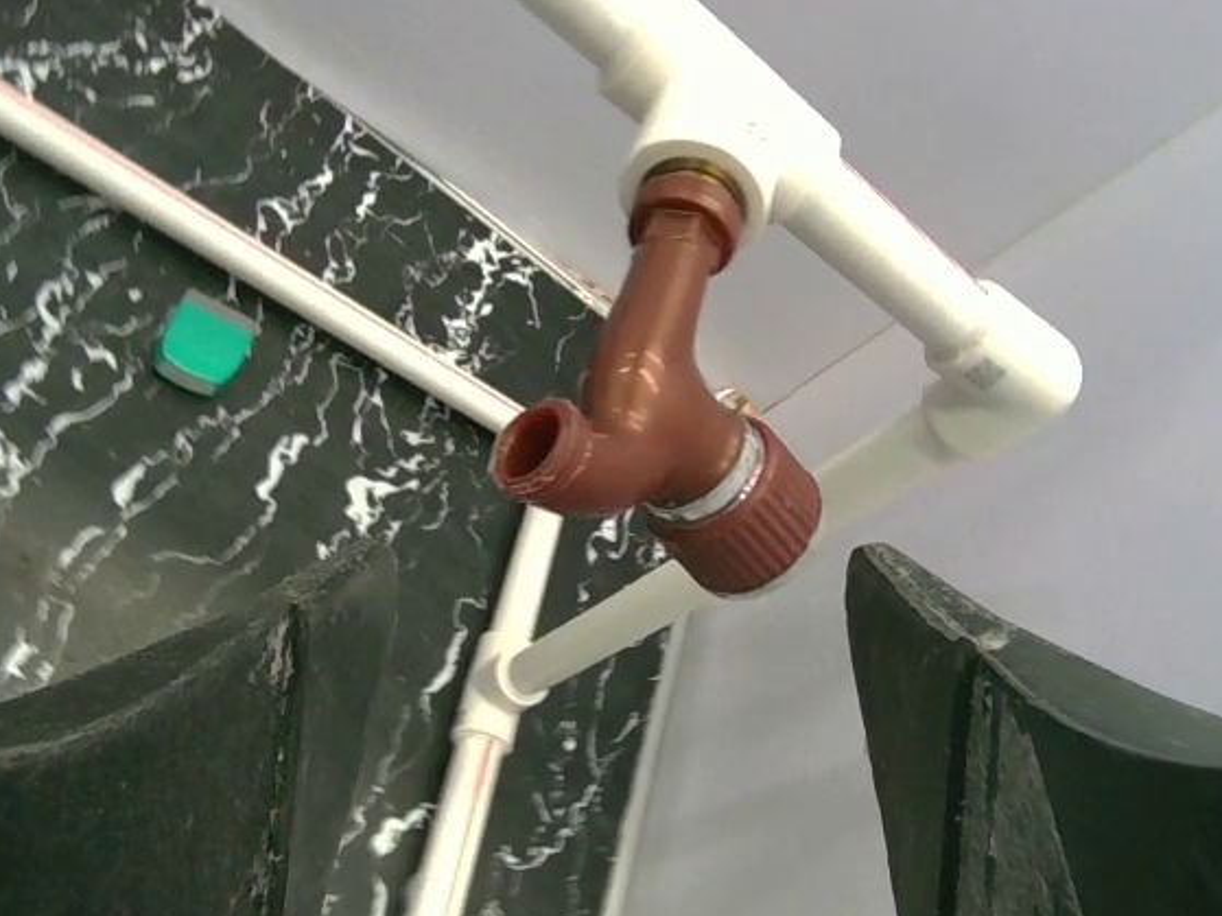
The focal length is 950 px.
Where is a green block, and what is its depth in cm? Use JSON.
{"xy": [204, 346], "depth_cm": 52.7}
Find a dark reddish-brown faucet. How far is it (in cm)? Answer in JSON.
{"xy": [661, 451], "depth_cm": 18.7}
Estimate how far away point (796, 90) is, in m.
0.672
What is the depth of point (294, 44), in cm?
70.3
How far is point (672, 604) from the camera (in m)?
0.432
